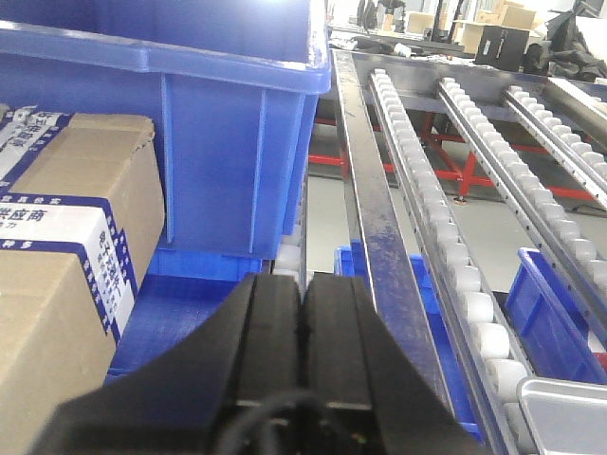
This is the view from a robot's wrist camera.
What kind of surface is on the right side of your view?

It is a rack with sloping metal rails fitted with rows of small white rollers.

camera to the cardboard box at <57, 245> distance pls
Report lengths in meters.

0.224

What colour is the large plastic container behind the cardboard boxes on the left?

Blue

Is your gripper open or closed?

It looks closed.

